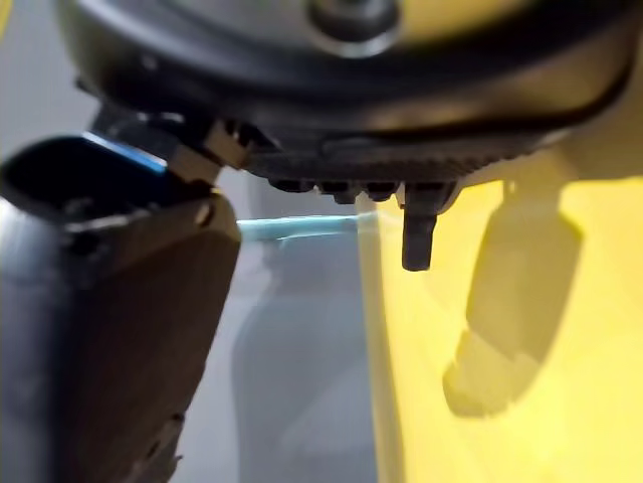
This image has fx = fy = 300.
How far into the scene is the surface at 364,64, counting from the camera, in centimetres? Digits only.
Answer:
4.6
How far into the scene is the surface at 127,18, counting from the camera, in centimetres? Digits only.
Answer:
4.1
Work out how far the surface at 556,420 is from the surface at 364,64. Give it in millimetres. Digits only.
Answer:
128
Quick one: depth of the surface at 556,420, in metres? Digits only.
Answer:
0.104
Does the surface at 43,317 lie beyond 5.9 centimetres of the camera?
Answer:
No
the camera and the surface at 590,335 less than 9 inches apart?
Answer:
Yes
